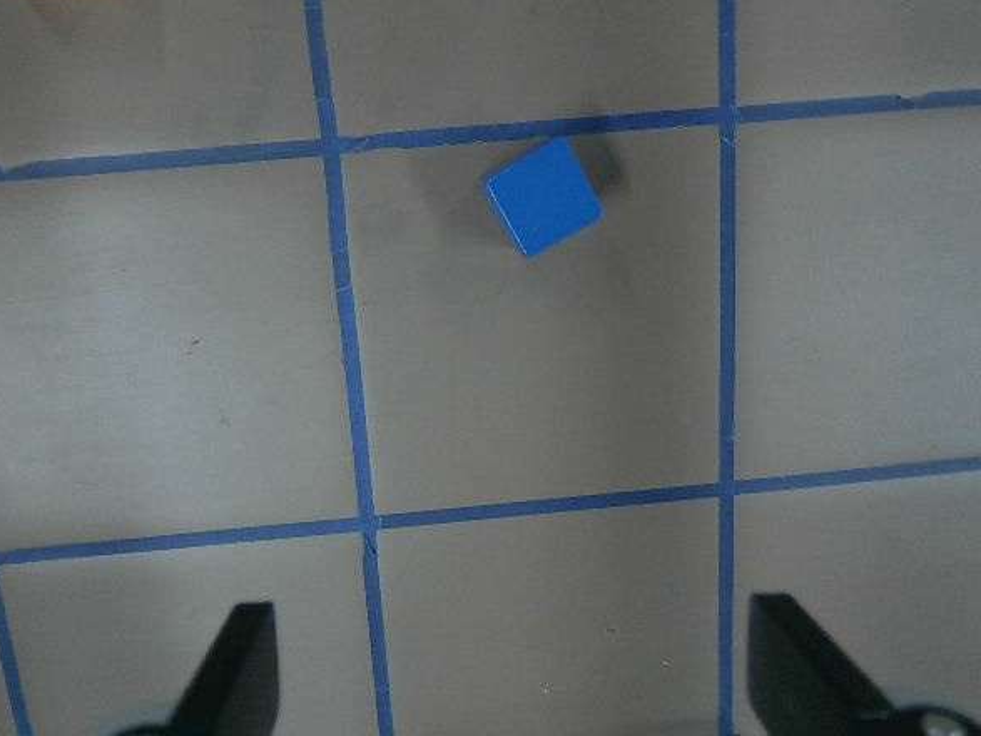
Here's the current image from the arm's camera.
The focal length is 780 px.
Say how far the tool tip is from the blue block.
about 29.4 centimetres
